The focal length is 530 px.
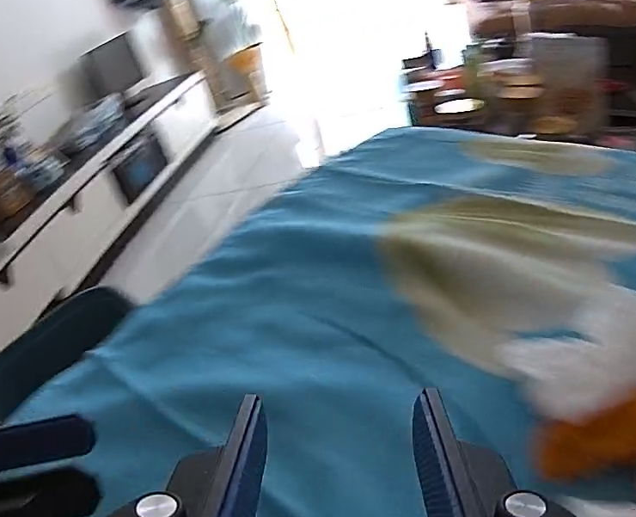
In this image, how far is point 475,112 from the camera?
102.0 cm

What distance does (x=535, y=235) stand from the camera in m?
0.292

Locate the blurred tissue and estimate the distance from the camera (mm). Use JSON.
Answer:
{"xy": [616, 347], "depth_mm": 183}

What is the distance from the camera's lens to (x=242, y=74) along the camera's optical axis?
3215 mm

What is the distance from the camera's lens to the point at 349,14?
3666mm

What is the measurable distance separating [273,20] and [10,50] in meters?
1.972

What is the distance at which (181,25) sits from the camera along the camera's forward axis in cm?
295.2

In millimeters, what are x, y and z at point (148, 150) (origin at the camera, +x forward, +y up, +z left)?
(2354, 507, 797)

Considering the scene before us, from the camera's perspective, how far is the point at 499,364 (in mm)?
228

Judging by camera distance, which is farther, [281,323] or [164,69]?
[164,69]

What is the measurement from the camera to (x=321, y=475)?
0.206 meters

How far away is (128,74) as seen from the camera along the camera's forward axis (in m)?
2.673

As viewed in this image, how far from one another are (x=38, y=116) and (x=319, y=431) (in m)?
2.428

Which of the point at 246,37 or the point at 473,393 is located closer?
the point at 473,393

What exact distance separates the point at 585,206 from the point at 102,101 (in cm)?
254.8

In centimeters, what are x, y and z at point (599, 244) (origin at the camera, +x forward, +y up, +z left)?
(27.1, 0.9, -16.0)

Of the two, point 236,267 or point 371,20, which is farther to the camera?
point 371,20

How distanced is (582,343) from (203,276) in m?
0.247
